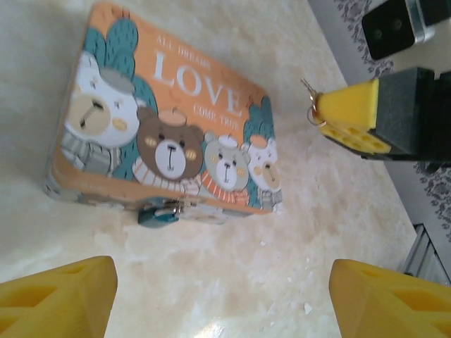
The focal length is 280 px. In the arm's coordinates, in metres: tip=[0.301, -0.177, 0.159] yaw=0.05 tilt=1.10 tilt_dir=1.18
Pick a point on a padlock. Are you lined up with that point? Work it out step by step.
Padlock: pixel (156, 213)
Spot straight below the gripper: (92, 293)
Error right in the image ≈ 0.027 m
Error up in the image ≈ 0.057 m
Image right, in the arm's axes = (cos(yaw), sin(yaw)) = (cos(0.05), sin(0.05)) = (0.999, 0.050)
Image up, in the arm's axes = (-sin(yaw), cos(yaw)) = (-0.050, 0.999)
Move = error right × image right + error up × image up = 0.027 × (0.999, 0.050) + 0.057 × (-0.050, 0.999) = (0.024, 0.058) m
New position = tip + move = (0.301, -0.177) + (0.024, 0.058) = (0.325, -0.119) m
Distance to move = √(0.024² + 0.058²) = 0.063 m
Lined up (within 0.02 m)? 0.063 ≥ 0.02, so no
